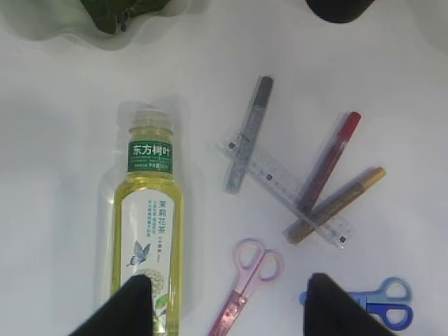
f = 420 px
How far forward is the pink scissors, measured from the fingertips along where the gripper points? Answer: 10.6 inches
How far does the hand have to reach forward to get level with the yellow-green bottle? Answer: 9.1 inches
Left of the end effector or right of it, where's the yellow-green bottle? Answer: Left
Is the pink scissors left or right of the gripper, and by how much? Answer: Right 1.1 inches
